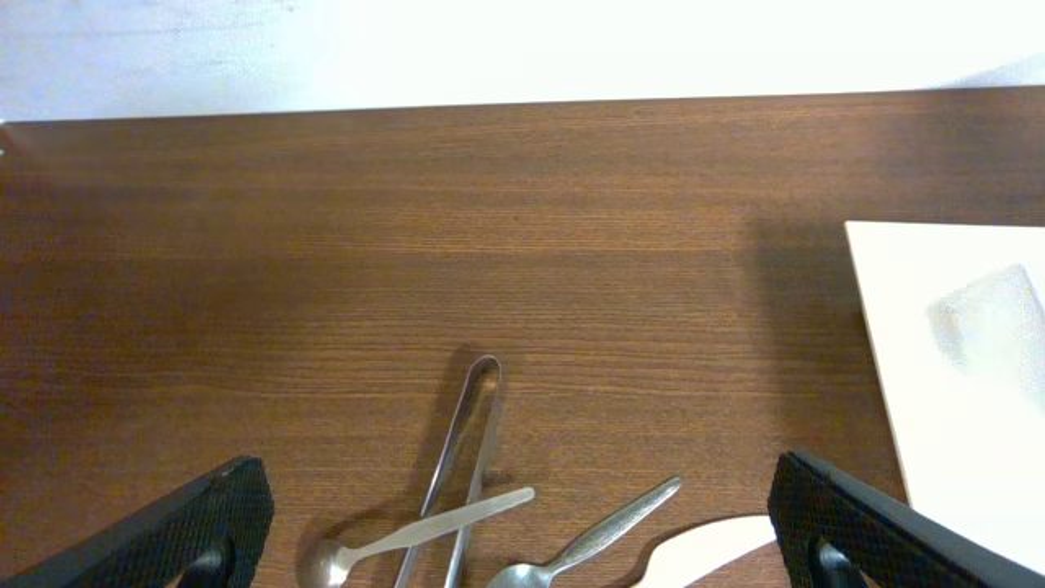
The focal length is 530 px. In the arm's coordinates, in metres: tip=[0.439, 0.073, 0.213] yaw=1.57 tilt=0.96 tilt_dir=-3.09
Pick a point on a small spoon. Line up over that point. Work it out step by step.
Small spoon: pixel (590, 541)
Spot straight below the gripper: (552, 550)
Error right in the image ≈ 0.020 m
Error up in the image ≈ 0.005 m
Image right, in the arm's axes = (cos(yaw), sin(yaw)) = (cos(1.57), sin(1.57)) = (0.001, 1.000)
Image up, in the arm's axes = (-sin(yaw), cos(yaw)) = (-1.000, 0.001)
Move = error right * image right + error up * image up = 0.020 * (0.001, 1.000) + 0.005 * (-1.000, 0.001) = (-0.005, 0.020) m
Target = tip + move = (0.439, 0.073) + (-0.005, 0.020) = (0.434, 0.093) m
Length of the move = sqrt((-0.005)^2 + 0.020^2) = 0.021 m
Lined up before the move (within 0.02 m)? 0.021 >= 0.02, so no
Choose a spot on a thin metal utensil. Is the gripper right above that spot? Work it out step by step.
Thin metal utensil: pixel (487, 361)
Spot straight below the gripper: (552, 550)
Error right in the image ≈ -0.040 m
Error up in the image ≈ 0.110 m
Image right, in the arm's axes = (cos(yaw), sin(yaw)) = (cos(1.57), sin(1.57)) = (0.001, 1.000)
Image up, in the arm's axes = (-sin(yaw), cos(yaw)) = (-1.000, 0.001)
Move = error right * image right + error up * image up = -0.040 * (0.001, 1.000) + 0.110 * (-1.000, 0.001) = (-0.110, -0.040) m
Target = tip + move = (0.439, 0.073) + (-0.110, -0.040) = (0.329, 0.033) m
Length of the move = sqrt((-0.110)^2 + (-0.040)^2) = 0.117 m
Lined up (within 0.02 m)? 0.117 >= 0.02, so no
